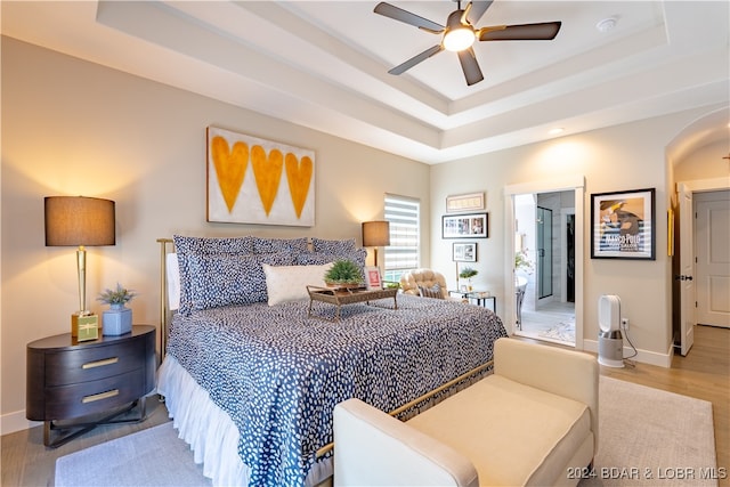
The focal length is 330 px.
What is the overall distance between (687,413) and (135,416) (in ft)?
13.7

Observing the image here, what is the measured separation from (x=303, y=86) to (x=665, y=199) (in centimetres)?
400

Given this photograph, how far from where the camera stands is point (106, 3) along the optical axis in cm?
213

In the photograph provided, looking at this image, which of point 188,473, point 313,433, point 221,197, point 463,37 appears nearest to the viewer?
point 313,433

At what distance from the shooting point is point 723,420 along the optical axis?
7.94 ft

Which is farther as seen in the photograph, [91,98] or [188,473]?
[91,98]

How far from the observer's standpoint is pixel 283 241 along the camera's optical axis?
3.21 meters

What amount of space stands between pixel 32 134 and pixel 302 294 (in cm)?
225

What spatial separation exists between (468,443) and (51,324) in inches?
115

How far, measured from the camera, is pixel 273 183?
11.6ft

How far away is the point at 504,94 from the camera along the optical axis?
367cm

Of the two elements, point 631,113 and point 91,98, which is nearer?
point 91,98

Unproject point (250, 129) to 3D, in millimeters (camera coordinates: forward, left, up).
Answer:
(3434, 1207, 1201)

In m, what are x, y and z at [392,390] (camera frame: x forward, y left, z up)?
(1.73, -0.15, -0.78)

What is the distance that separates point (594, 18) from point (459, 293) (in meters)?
3.43

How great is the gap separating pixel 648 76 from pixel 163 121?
4.54 meters

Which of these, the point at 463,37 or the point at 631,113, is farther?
the point at 631,113

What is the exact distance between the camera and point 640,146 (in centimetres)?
365

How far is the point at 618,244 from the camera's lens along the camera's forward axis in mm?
3787

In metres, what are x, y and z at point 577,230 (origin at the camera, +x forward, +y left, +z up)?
(4.09, -2.67, 0.16)

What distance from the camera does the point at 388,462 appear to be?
1.11 metres

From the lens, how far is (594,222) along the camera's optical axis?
395 centimetres

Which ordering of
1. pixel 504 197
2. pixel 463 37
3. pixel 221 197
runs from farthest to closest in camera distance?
pixel 504 197 → pixel 221 197 → pixel 463 37
